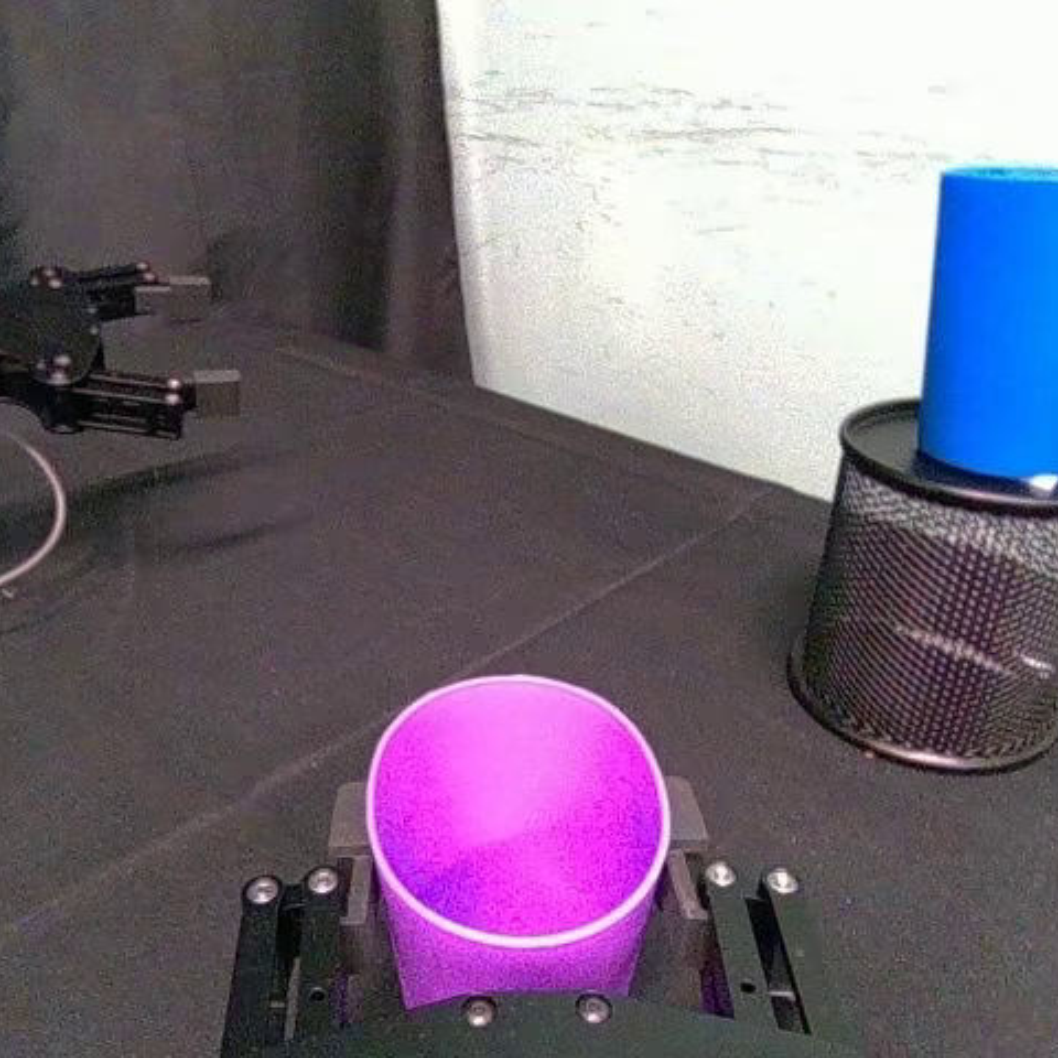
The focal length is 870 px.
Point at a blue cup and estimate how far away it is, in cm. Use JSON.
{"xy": [1048, 252], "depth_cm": 21.9}
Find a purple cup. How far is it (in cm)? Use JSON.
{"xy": [519, 794], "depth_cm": 17.2}
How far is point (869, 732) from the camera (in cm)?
28.8
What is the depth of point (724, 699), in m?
0.314
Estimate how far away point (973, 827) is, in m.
0.257
